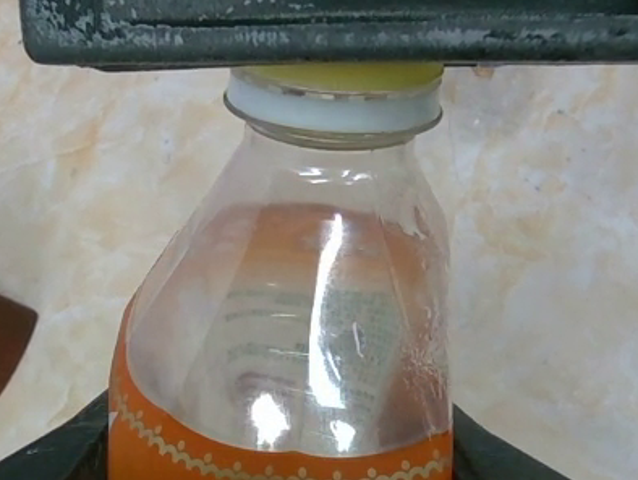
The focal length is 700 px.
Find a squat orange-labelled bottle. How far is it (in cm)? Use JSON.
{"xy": [280, 445], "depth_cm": 9.0}
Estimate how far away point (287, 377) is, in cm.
9.1
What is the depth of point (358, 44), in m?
0.076
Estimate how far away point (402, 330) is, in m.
0.096
